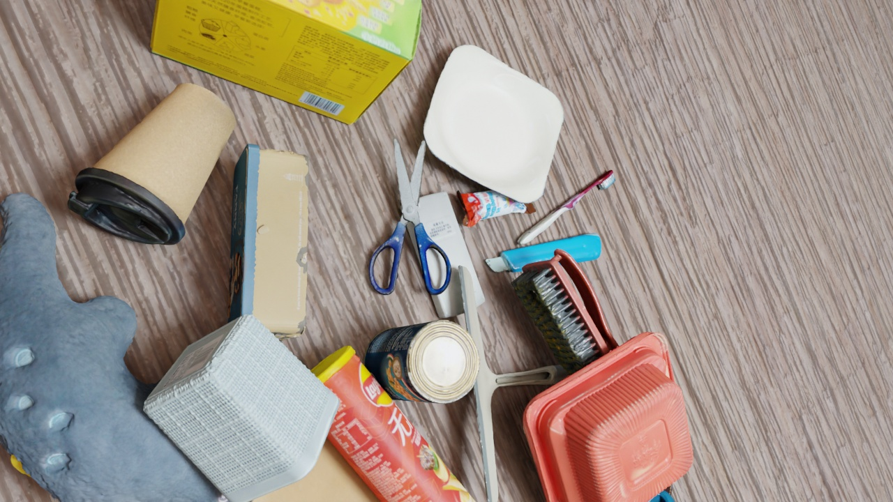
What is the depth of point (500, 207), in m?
0.73
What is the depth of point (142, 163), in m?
0.51
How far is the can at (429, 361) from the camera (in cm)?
61.6
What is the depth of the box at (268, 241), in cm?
58.1
